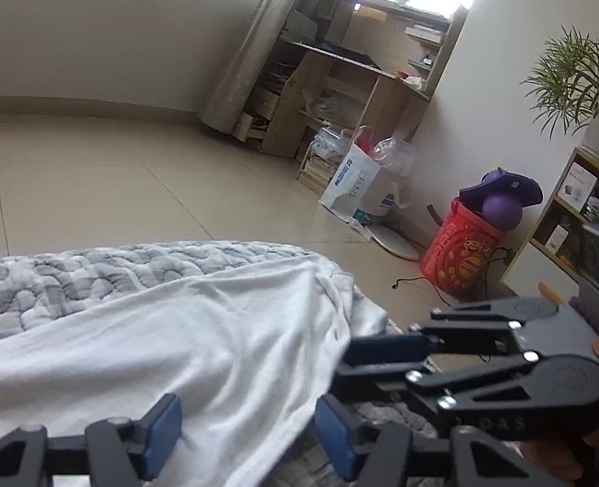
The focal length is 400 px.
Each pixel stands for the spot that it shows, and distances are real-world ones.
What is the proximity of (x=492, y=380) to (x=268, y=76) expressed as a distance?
7.599 ft

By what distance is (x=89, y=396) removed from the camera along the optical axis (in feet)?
0.45

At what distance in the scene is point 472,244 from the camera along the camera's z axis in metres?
1.53

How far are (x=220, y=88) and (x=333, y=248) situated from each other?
1249 millimetres

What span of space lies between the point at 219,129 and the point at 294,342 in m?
2.17

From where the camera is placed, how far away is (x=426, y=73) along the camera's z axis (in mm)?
1892

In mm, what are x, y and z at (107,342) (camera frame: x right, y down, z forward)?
(-87, 43, 162)

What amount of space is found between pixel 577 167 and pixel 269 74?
1.69m

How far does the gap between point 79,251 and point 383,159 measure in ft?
5.16

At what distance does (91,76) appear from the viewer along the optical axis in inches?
68.73

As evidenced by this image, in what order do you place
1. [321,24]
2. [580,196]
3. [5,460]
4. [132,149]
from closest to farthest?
[5,460] < [580,196] < [132,149] < [321,24]

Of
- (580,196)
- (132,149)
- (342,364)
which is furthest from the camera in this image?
(132,149)

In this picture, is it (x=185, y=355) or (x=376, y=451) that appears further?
(x=185, y=355)

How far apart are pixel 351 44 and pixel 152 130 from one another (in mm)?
1322

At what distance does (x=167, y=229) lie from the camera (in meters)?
1.13

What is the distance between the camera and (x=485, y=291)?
1696mm

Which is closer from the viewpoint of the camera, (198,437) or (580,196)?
(198,437)

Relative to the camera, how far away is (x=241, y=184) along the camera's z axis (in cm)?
172.0

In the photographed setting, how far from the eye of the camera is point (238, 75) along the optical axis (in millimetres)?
2106

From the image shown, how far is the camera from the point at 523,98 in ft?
4.99

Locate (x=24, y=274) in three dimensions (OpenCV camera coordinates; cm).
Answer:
(-15.1, 1.2, 18.3)

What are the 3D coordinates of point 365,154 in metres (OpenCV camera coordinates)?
(0.297, -0.399, 1.738)
